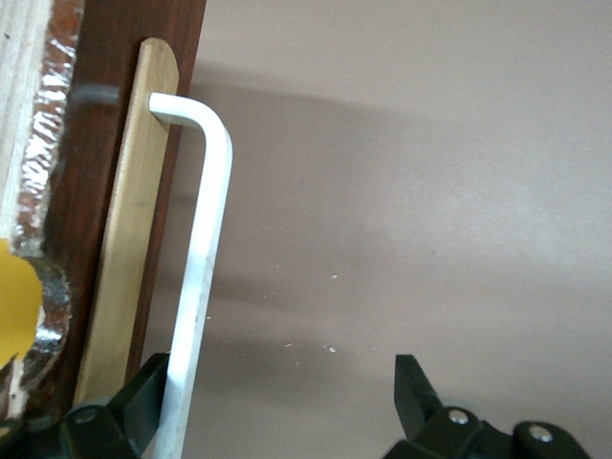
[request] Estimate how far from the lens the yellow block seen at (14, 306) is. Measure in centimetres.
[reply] 12.6 cm
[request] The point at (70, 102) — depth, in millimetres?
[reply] 101 mm
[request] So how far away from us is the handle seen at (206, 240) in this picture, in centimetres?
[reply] 13.1 cm
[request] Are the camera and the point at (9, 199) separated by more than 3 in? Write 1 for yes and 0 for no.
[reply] 1
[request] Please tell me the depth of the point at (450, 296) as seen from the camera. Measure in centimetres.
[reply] 27.4 cm
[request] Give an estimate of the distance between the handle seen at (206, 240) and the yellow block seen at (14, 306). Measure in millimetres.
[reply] 69 mm
